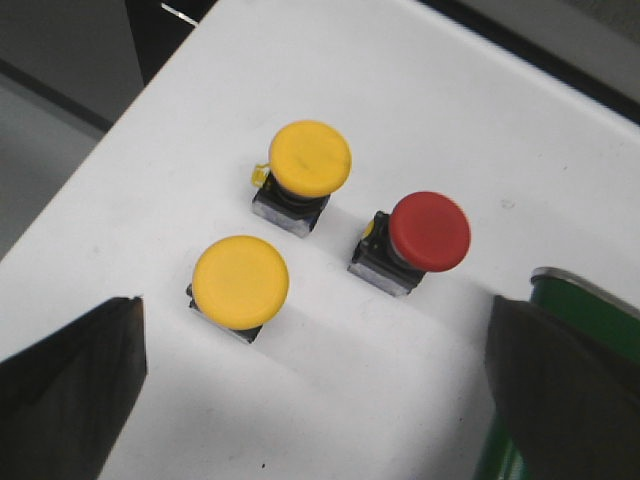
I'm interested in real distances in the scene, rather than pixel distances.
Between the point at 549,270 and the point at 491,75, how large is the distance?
6.77 inches

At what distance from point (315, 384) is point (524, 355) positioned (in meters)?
0.186

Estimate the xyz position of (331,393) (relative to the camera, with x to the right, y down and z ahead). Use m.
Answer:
(0.006, 0.093, 0.261)

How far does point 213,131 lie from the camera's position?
0.965ft

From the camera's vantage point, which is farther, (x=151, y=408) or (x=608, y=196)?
(x=608, y=196)

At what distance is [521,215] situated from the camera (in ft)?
1.048

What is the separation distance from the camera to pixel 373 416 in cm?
26.1

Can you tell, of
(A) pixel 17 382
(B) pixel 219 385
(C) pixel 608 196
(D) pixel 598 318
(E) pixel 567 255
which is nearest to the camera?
(A) pixel 17 382

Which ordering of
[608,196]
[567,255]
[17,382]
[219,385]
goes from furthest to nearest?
[608,196] → [567,255] → [219,385] → [17,382]

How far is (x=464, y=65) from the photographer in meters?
0.350

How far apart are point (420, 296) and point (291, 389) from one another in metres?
0.091

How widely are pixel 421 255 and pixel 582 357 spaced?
139 millimetres

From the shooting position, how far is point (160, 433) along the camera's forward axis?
238 mm

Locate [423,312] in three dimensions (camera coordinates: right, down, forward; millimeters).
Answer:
(60, 55, 286)

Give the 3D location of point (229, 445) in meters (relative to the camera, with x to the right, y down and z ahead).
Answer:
(-0.045, 0.112, 0.243)

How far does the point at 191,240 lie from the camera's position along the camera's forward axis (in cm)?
27.1

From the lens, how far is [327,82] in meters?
0.322

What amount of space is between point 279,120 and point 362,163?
5.8 cm

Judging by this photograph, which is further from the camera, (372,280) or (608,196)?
(608,196)

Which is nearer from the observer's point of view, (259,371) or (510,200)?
(259,371)

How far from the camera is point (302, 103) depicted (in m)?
0.312

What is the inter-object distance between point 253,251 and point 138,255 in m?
0.094

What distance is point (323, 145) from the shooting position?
223 millimetres
